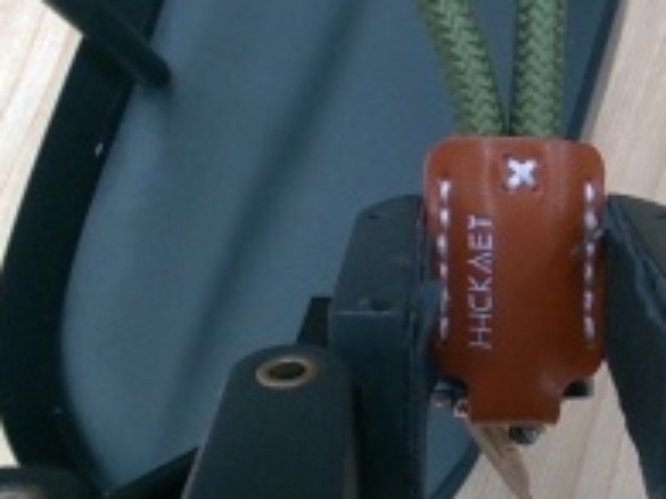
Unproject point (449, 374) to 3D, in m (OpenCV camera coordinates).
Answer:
(0.016, 0.017, 0.102)

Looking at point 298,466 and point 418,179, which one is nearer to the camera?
point 298,466

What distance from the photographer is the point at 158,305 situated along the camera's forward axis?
0.853 ft

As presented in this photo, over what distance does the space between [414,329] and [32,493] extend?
0.040m

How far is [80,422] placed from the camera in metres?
0.259

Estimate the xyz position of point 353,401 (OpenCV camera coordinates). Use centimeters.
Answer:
(0.2, 1.5, 7.4)

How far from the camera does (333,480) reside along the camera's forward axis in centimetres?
6.2

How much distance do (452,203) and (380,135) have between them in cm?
15.7

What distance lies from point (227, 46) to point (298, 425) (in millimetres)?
216

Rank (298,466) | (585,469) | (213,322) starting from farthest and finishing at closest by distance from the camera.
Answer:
1. (213,322)
2. (585,469)
3. (298,466)

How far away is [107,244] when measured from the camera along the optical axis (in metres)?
0.265

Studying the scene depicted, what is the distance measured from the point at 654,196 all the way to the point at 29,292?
0.202m

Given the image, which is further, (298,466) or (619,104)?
(619,104)

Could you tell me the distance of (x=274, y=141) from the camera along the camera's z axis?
0.852ft

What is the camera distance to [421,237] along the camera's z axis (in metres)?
0.101

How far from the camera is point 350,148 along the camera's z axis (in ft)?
0.838

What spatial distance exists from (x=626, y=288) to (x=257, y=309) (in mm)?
177

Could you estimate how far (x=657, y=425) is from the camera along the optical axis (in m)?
0.078

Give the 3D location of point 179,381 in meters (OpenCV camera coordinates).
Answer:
(-0.049, 0.044, 0.256)

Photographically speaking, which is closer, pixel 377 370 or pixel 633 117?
pixel 377 370

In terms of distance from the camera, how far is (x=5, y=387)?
0.235m

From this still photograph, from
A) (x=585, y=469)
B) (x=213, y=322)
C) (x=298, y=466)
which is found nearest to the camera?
(x=298, y=466)

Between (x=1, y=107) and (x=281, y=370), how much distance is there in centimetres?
23.1
